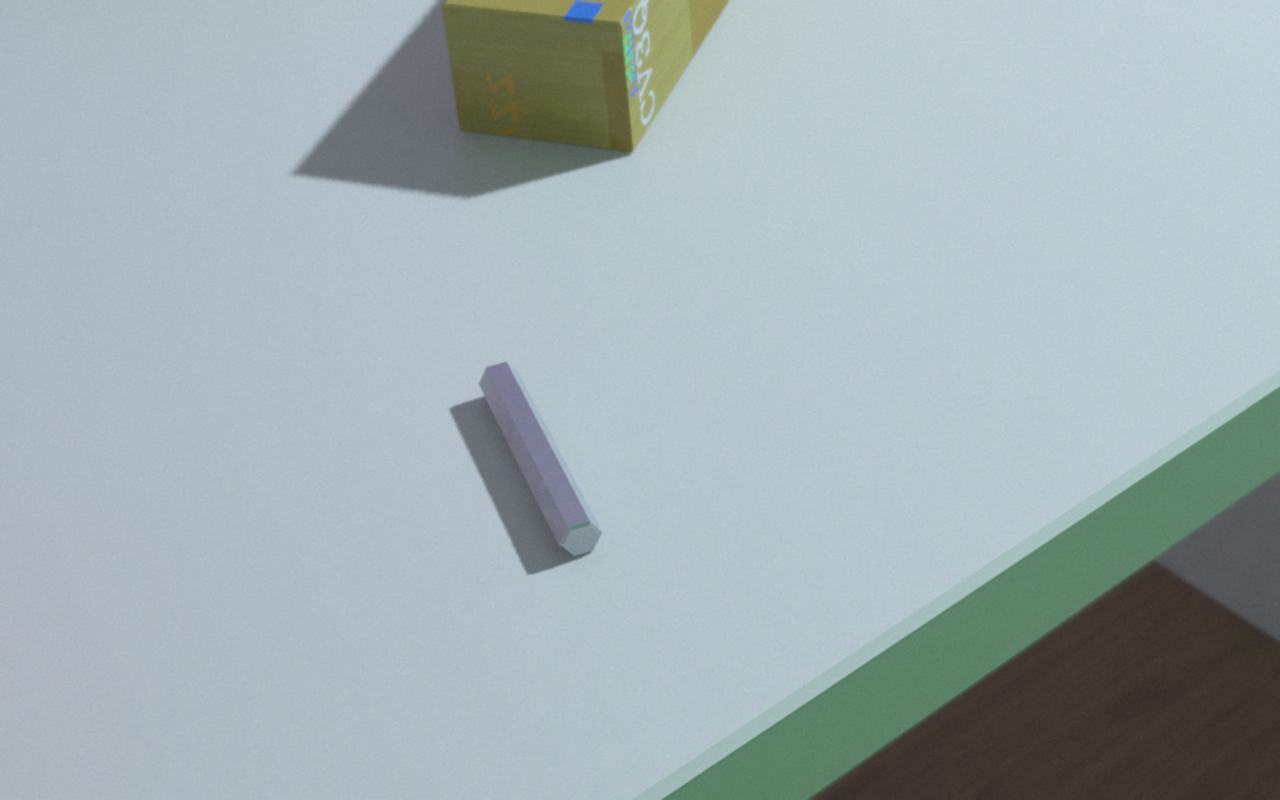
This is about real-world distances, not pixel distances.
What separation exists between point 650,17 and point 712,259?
72 mm

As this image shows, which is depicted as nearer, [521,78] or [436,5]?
[521,78]

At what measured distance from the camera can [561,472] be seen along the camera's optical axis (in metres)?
0.429

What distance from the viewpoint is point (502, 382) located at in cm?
45.3

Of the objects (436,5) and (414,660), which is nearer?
(414,660)

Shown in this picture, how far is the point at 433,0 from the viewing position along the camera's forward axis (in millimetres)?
605

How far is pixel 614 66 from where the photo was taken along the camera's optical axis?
0.519 meters

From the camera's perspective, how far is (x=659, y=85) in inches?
21.43

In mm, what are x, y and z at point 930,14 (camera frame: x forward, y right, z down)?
(577, 78, -103)

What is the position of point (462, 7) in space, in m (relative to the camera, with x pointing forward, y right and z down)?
(0.524, -0.043, -0.096)

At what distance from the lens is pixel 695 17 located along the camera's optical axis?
0.564 meters

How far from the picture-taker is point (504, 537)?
42.7 cm

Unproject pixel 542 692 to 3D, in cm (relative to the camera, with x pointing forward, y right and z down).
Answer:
(39.3, -1.8, 5.4)

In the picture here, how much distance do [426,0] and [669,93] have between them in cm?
9.2

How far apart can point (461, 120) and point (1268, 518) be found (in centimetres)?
89.0

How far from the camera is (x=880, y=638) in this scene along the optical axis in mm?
398

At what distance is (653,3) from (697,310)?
0.303 ft

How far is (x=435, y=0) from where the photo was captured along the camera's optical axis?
1.983 feet

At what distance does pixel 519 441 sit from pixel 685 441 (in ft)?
0.114

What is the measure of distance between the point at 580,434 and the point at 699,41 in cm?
16.0

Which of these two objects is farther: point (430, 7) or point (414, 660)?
point (430, 7)

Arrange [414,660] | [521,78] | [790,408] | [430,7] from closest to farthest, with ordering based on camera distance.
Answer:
[414,660] → [790,408] → [521,78] → [430,7]

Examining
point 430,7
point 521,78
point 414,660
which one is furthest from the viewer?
point 430,7
